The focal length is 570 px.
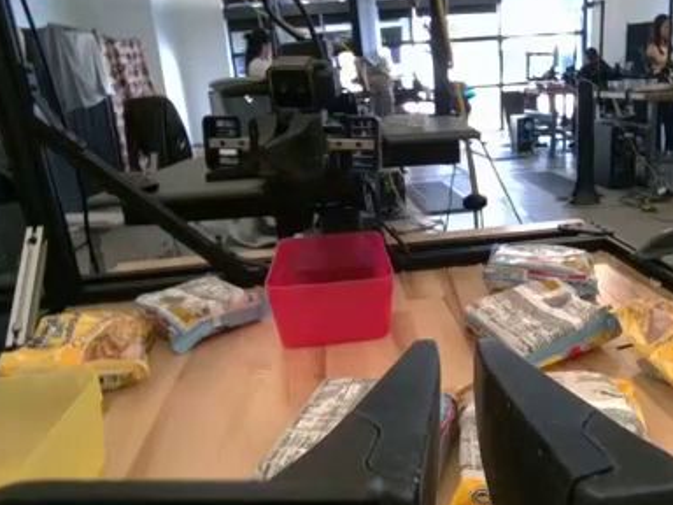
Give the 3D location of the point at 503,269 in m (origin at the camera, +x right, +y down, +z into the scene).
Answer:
(0.197, 0.019, 0.647)

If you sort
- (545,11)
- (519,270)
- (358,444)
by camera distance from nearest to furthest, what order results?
1. (358,444)
2. (519,270)
3. (545,11)

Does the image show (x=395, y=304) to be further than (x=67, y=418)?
Yes

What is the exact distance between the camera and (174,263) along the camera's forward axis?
33.34 inches

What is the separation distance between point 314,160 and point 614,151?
488.2cm

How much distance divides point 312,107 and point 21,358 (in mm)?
347

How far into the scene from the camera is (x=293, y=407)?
47.1cm

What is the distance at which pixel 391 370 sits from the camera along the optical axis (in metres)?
0.09

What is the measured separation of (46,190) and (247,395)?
15.91 inches

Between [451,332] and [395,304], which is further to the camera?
[395,304]

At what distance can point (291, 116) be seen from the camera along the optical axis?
59.1 cm

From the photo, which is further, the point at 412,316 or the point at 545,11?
the point at 545,11

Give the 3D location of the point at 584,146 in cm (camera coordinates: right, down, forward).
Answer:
(200.8, -86.0, 439.7)

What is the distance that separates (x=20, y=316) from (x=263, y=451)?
0.41m

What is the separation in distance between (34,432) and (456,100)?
1223 mm

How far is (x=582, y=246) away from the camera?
0.77m

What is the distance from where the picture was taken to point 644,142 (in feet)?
14.91

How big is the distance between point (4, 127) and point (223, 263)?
0.942 feet

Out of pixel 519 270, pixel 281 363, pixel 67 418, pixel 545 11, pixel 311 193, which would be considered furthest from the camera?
pixel 545 11

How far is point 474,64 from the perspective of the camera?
4.71 m

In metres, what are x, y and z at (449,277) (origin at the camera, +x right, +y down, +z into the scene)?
(0.149, 0.033, 0.731)

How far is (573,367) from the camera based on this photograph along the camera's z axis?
469 mm

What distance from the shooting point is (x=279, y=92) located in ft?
1.95
